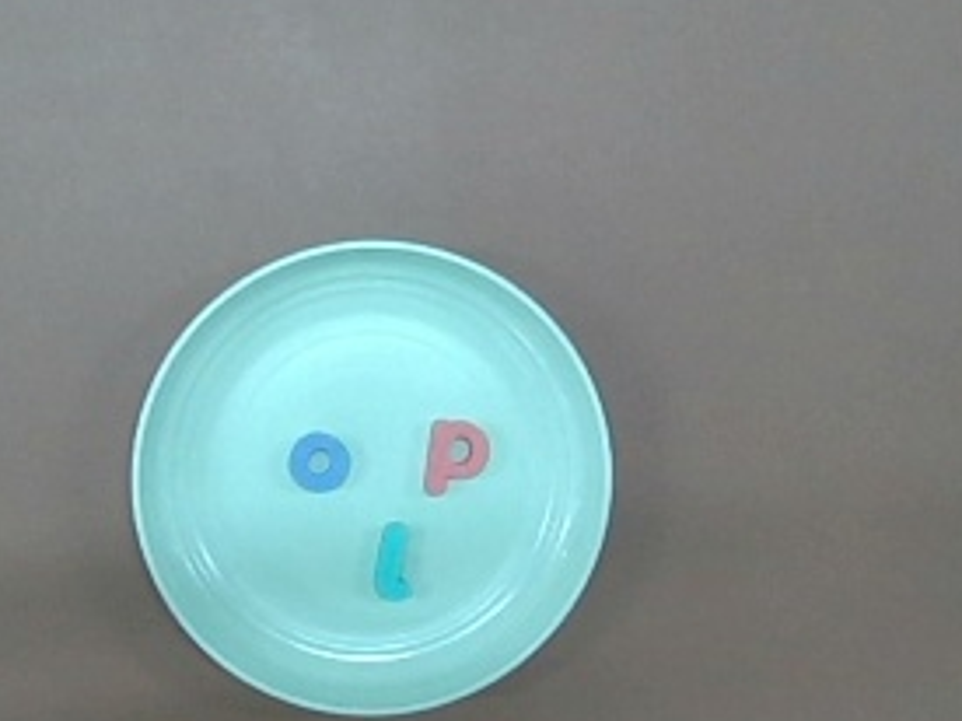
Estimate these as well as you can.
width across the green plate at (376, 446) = 19.6 centimetres.
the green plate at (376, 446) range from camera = 57.8 centimetres.
